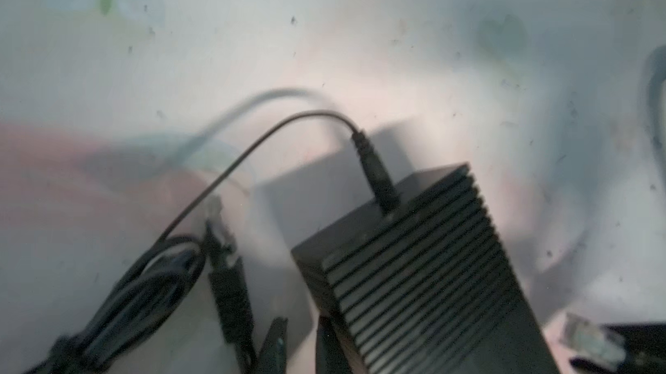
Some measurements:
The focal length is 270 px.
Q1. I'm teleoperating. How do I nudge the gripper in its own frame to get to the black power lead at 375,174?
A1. 2.9 cm right / 4.2 cm up / 2.6 cm forward

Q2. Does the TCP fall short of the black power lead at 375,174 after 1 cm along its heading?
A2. yep

